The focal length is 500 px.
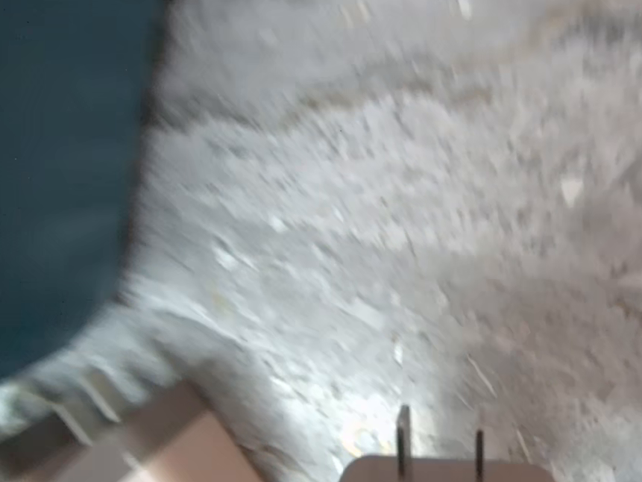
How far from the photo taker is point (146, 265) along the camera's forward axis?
0.521ft

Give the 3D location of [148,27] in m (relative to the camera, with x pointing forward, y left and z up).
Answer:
(0.137, 0.038, 0.047)

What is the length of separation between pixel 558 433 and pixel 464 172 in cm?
6.4

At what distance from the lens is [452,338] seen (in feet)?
0.396

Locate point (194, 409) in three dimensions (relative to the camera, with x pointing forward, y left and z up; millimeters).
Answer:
(150, 33, -44)

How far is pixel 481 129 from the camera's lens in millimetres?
110

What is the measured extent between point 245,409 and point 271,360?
0.058 ft

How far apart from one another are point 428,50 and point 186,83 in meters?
0.064

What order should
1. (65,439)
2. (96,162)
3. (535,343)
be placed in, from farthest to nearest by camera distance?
(65,439), (96,162), (535,343)

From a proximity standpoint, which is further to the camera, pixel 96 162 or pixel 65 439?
pixel 65 439

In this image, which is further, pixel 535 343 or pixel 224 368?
pixel 224 368

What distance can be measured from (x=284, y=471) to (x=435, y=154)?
95 mm

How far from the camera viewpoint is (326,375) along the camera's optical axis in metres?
0.139

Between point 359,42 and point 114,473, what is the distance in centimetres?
11.3

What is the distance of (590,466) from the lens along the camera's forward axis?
109 millimetres

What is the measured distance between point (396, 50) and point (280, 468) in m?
0.112

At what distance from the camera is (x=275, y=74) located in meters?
0.132

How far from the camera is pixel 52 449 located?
0.545 feet

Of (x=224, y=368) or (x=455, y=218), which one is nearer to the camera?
(x=455, y=218)

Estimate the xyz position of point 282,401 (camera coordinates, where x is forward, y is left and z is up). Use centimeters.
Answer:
(14.6, 1.0, -4.2)

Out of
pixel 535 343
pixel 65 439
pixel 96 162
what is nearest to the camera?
pixel 535 343

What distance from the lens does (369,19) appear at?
0.119m

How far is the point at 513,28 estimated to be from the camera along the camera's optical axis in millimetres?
104
